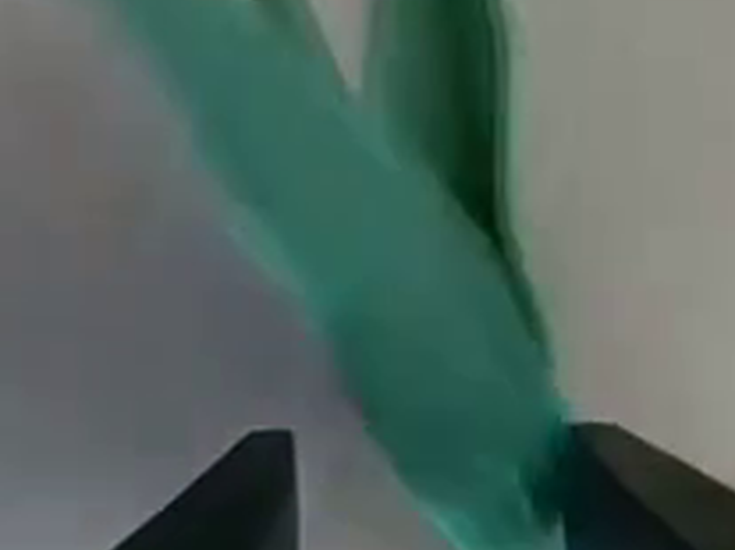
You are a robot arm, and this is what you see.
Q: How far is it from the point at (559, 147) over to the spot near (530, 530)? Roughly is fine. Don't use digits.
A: thirty-nine millimetres
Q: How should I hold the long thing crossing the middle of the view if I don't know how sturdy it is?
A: Gently, with a light grip
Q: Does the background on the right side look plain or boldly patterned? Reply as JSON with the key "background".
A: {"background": "plain"}
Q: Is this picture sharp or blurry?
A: It is quite blurry, with soft edges and little fine detail.
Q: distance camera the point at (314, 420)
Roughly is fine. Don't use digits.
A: one hundred sixteen millimetres
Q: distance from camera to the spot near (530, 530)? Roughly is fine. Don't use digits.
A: one hundred nineteen millimetres
